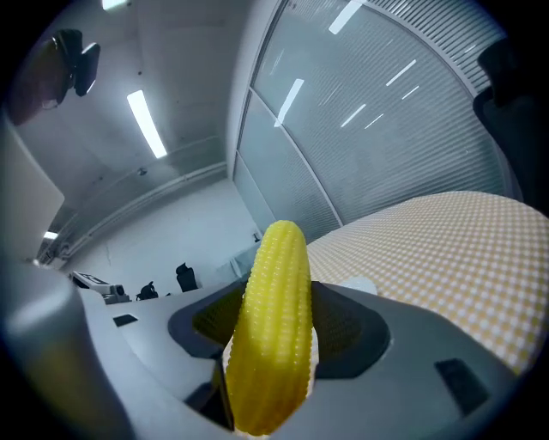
Query: Which one's further back, pixel column 175, row 267 or pixel column 227, row 186?
Result: pixel column 227, row 186
Query: Roughly how far is pixel column 244, row 278 from pixel column 223, row 224 in the actual scene in m?
Result: 1.27
Query: please estimate depth for pixel column 223, row 224
Measure in m.
Result: 2.83
Query: I want to know how far pixel column 214, row 269 is from the camera. Measure in m.
Result: 2.55
Query: quick q: pixel column 245, row 234 under 6.2 m from the cam?
Result: yep
